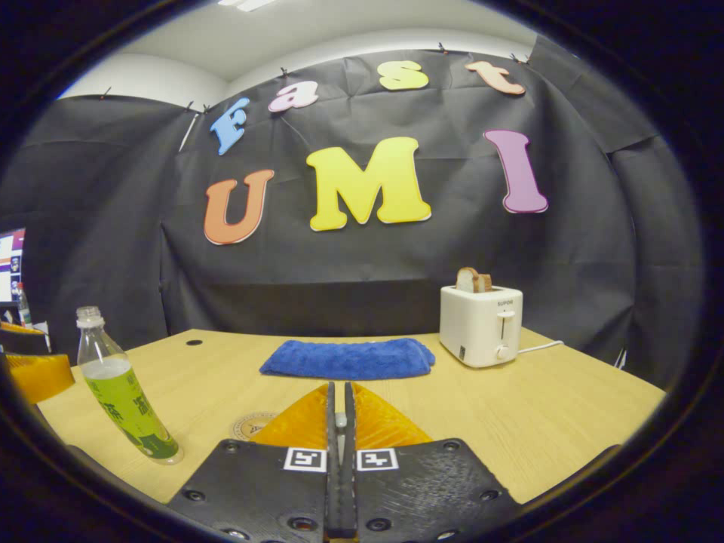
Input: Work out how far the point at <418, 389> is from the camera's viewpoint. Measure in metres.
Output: About 0.370 m
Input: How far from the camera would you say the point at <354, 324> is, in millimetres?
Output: About 757 mm
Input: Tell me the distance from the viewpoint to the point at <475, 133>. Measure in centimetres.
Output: About 62.8 cm
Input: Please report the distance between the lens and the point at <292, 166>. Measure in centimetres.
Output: About 79.5 cm
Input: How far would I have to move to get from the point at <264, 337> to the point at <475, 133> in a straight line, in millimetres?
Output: About 1027 mm
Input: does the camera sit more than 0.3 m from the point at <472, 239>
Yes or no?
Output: Yes
